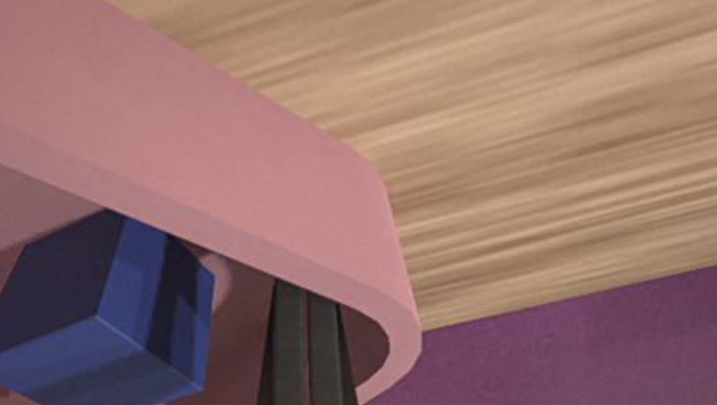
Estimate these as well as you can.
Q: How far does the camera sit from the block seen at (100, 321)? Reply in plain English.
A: The block seen at (100, 321) sits 114 mm from the camera.
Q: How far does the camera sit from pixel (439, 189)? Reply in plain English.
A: Pixel (439, 189) sits 163 mm from the camera.
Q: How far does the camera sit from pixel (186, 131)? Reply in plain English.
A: Pixel (186, 131) sits 98 mm from the camera.
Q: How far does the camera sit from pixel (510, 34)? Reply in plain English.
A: Pixel (510, 34) sits 130 mm from the camera.
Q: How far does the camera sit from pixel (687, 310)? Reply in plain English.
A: Pixel (687, 310) sits 1631 mm from the camera.
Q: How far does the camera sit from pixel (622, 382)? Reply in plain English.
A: Pixel (622, 382) sits 1934 mm from the camera.
